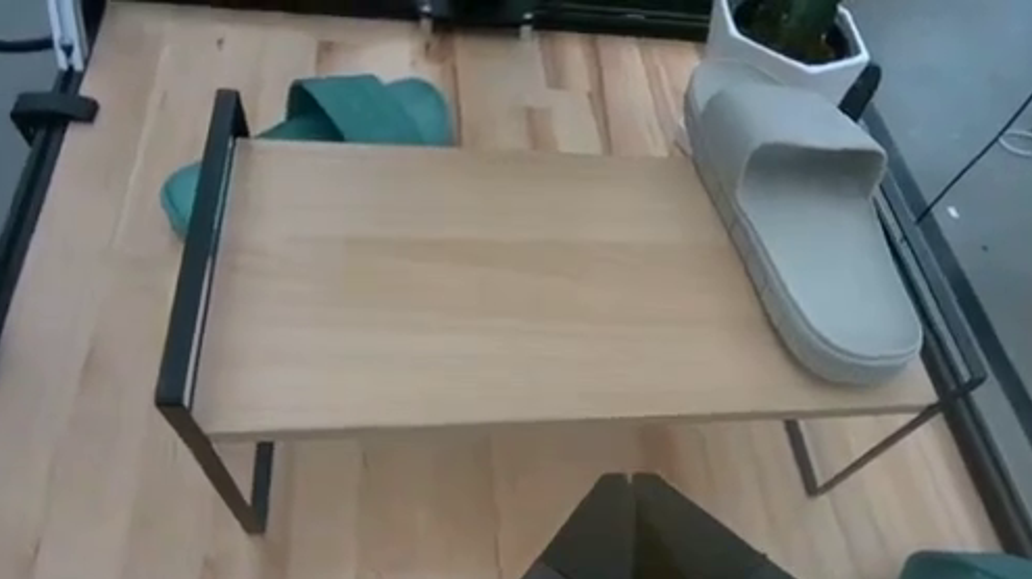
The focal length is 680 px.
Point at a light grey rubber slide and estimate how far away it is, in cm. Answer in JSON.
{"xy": [789, 159], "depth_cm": 41.1}
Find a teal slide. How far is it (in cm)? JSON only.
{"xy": [342, 107], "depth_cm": 55.0}
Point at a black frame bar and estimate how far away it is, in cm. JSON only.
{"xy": [176, 382], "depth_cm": 28.4}
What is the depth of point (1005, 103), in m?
2.433
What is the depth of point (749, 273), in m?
0.417
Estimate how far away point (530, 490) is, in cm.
47.5
